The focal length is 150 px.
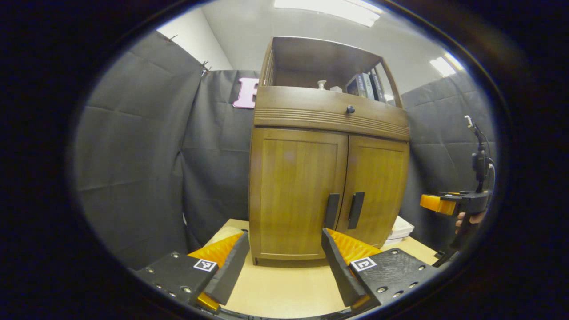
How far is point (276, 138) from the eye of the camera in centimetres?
40.7

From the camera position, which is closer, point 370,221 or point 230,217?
point 370,221

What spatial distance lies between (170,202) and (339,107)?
1083 millimetres

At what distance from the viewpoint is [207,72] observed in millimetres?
964

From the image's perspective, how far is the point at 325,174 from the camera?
42.0 centimetres

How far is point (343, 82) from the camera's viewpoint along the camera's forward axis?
740mm

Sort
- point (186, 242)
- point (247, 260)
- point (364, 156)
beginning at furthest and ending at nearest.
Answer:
point (186, 242) → point (247, 260) → point (364, 156)

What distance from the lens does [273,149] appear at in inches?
16.10

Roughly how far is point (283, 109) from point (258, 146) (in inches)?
6.16

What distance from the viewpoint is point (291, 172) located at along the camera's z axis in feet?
1.361

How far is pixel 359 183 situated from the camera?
40.5cm

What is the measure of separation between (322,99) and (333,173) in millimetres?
279

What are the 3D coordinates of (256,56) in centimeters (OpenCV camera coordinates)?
(-48.6, -208.6, 179.2)

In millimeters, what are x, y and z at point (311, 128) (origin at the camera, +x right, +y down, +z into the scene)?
(84, -117, 419)

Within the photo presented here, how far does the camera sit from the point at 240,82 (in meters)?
1.020

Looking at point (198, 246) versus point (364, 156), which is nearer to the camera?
point (364, 156)

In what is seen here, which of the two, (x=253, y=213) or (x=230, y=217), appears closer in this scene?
(x=253, y=213)

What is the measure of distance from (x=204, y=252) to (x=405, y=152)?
63.6 cm

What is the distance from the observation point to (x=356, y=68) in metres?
0.599

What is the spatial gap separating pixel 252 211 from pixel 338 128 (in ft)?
1.336

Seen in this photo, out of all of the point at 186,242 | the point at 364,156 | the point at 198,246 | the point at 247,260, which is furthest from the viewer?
the point at 198,246

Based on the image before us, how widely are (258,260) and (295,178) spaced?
1.646 feet

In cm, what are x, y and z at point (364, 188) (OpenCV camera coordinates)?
(26.2, 10.0, 40.5)
